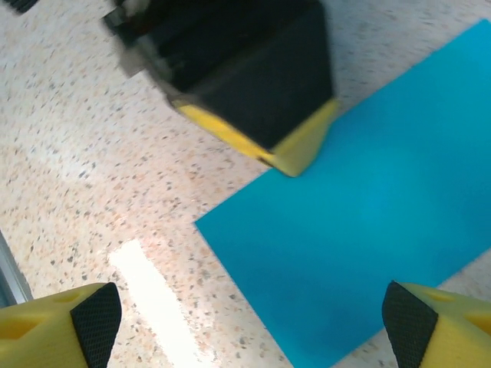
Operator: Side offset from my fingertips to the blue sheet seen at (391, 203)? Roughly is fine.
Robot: Looks like 7 centimetres to the right.
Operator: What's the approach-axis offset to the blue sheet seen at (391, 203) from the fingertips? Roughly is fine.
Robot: 7 centimetres.
